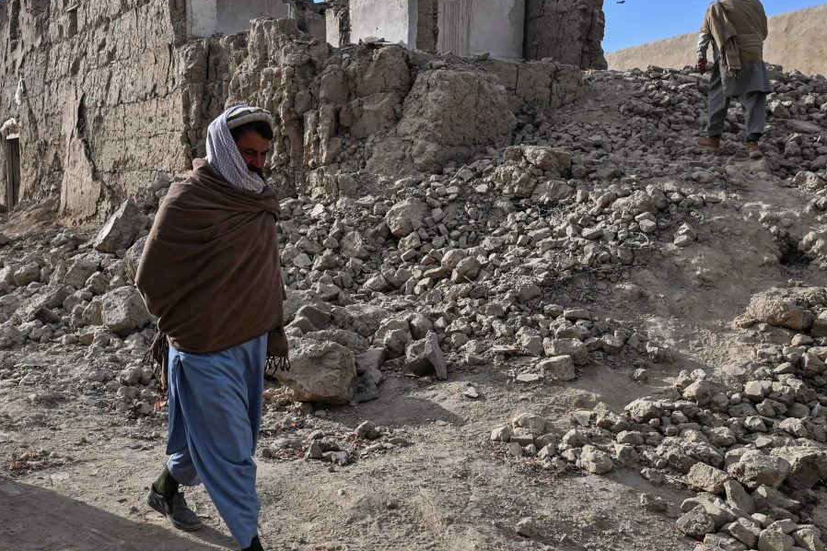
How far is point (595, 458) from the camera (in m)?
3.402
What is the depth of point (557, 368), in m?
4.066
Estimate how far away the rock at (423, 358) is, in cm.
436.7
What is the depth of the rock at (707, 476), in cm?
325.2
